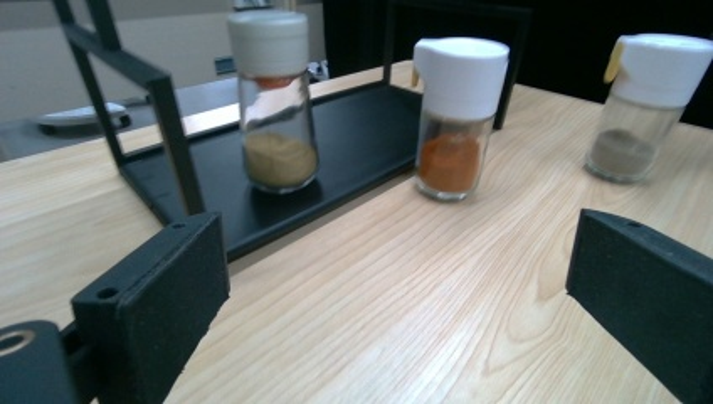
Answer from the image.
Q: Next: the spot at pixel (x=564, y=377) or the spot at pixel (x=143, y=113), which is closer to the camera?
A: The spot at pixel (x=564, y=377), I think.
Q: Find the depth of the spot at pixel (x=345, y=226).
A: Depth: 12.7 inches.
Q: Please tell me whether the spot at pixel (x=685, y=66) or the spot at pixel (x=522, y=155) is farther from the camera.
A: The spot at pixel (x=522, y=155) sits farther back.
